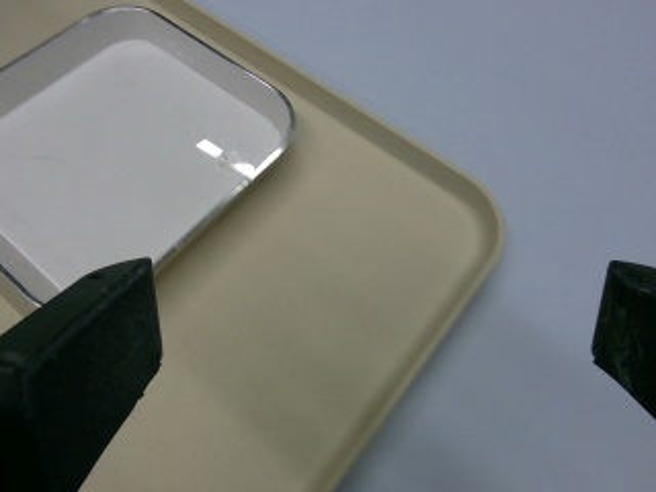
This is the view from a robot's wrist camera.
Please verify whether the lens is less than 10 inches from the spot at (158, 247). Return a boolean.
true
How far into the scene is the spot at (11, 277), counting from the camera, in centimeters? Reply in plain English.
Measured from the camera, the spot at (11, 277) is 20 centimeters away.
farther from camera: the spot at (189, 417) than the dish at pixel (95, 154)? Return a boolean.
false
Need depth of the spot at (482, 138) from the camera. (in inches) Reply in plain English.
The spot at (482, 138) is at a depth of 10 inches.
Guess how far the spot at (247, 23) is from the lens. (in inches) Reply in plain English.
The spot at (247, 23) has a depth from the camera of 11 inches.
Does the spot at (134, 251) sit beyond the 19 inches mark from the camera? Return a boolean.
false
